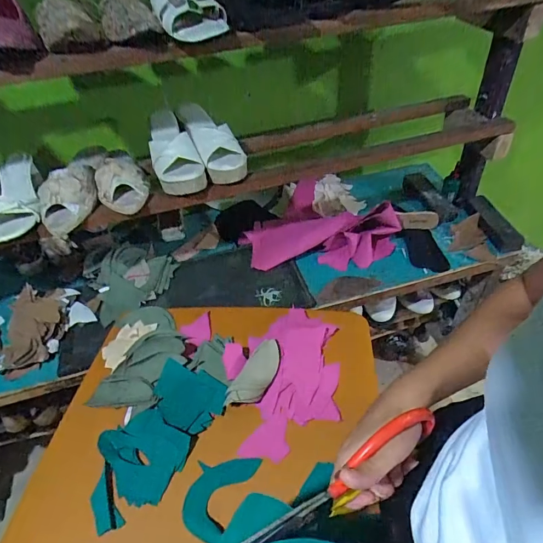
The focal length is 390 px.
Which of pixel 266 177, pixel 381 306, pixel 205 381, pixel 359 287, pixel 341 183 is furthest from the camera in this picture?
pixel 341 183

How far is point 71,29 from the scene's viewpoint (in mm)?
588

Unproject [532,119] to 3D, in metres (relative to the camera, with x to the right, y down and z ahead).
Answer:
(0.609, -0.350, 0.923)

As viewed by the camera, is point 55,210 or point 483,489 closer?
point 483,489

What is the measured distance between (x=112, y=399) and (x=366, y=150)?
69.6 centimetres

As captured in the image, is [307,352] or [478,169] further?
[478,169]

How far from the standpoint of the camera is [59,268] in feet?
3.553

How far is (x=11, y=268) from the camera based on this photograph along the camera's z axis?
1.062 meters

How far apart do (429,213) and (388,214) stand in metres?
0.139

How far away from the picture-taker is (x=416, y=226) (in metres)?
1.028

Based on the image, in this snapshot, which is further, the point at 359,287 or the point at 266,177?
the point at 359,287

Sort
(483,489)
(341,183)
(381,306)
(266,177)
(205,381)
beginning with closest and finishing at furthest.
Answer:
(483,489)
(205,381)
(266,177)
(381,306)
(341,183)

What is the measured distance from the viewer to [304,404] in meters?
0.565

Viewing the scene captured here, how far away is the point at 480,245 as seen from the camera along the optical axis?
3.070ft

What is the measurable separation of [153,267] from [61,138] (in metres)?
0.393

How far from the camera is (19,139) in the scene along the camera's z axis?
3.353 ft

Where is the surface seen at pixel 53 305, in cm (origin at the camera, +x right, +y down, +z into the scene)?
(-49.6, 8.2, 90.9)

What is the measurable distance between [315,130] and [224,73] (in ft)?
0.781

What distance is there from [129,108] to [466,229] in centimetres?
87.6

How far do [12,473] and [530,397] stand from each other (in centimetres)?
165.7

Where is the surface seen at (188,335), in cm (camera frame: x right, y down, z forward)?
(-15.1, 11.9, 71.1)

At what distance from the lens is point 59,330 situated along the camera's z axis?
2.878 feet

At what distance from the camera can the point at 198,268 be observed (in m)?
0.990
